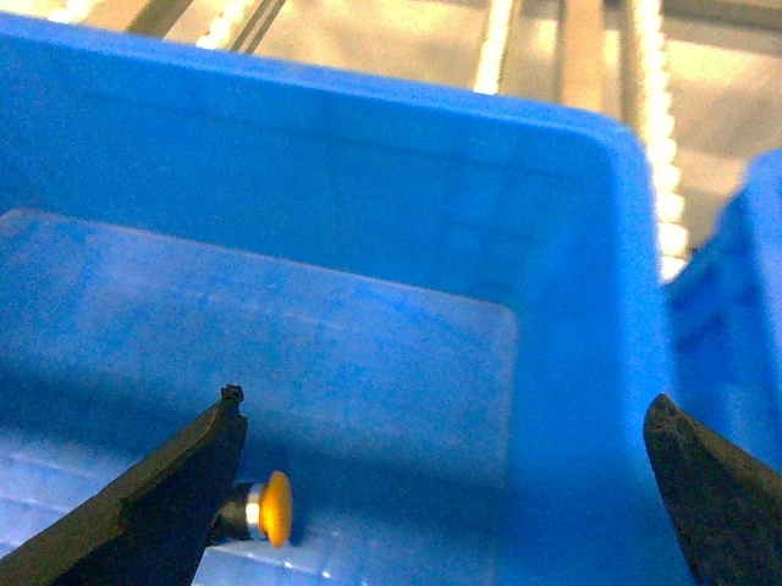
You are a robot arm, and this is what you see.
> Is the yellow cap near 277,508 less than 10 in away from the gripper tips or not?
Yes.
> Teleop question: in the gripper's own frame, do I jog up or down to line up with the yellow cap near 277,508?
Down.
